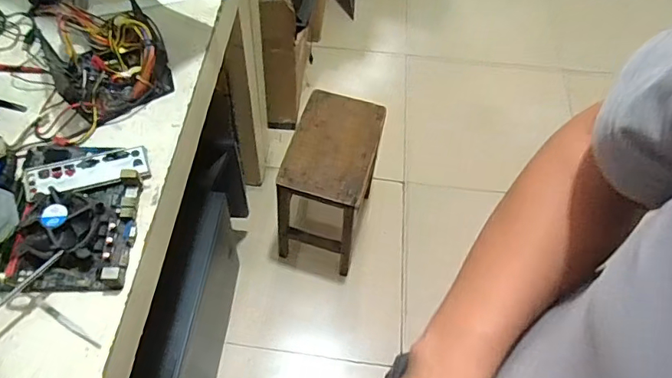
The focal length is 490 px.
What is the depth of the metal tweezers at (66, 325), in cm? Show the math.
Edges: (37, 301), (100, 348)
True span parallel to the image plane: about 9.5 cm
Span in the image = sqrt((100 - 37)^2 + (348 - 301)^2) = 79 px
Distance = focal length * true span / span in the image = 490 * 9.5 / 79 = 58.9 cm
